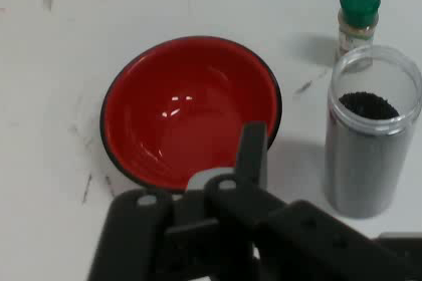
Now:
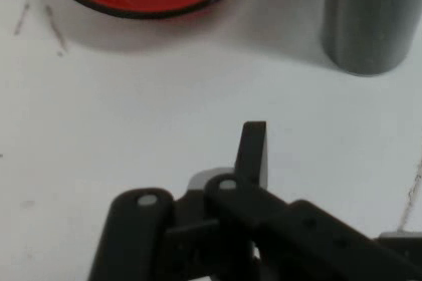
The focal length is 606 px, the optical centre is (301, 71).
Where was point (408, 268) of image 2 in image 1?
on the gripper
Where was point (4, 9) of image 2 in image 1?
[72, 181]
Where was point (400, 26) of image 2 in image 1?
[384, 188]
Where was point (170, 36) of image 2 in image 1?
hidden
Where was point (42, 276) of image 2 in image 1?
out of view
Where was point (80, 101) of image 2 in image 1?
hidden
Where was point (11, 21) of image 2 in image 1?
[79, 191]
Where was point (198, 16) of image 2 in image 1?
hidden
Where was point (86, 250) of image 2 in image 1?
out of view
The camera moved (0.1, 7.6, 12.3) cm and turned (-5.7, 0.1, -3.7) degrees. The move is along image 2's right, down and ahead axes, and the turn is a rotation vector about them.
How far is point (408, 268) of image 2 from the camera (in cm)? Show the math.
In image 1: it moves with the camera, so can't triangulate
Estimated depth ≈ 9.8 cm
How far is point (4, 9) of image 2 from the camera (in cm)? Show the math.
In image 1: (72, 181)
Lens distortion: small
Without the rotation = (72, 181) rotated by (5.7, -0.1, 3.7) degrees = (69, 105)
Shift in y = 105 − 9 = 96 px
Pixels from centre = 105 − 71 = 34 px
Depth = (focal length × move down − pixels from centre × move ahead) ÷ shift = (606 × 7.6 − 34 × 12.3) ÷ 96 = (4605.6 − 418.2) ÷ 96 = 4187.4 ÷ 96 = 43.6 cm
